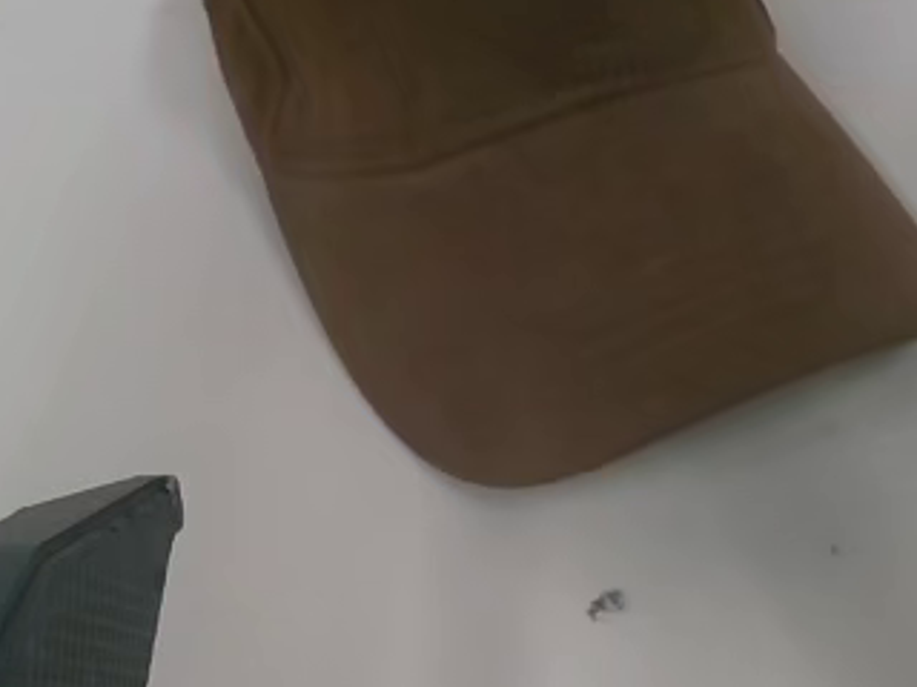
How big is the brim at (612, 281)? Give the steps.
Physical size ≈ 14.8 cm
Edges: (332, 346), (908, 214)
Size in the image = sqrt((908 - 332)^2 + (346 - 214)^2) = 591 px
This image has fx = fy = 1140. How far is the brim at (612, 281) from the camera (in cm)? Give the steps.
Distance = focal length * physical size / size in the image = 1140 * 14.8 / 591 = 28.5 cm
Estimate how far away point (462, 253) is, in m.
0.281
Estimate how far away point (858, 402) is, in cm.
25.8
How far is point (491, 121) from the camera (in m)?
0.301
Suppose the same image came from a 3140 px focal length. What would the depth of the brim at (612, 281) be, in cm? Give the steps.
Distance = focal length * physical size / size in the image = 3140 * 14.8 / 591 = 78.6 cm
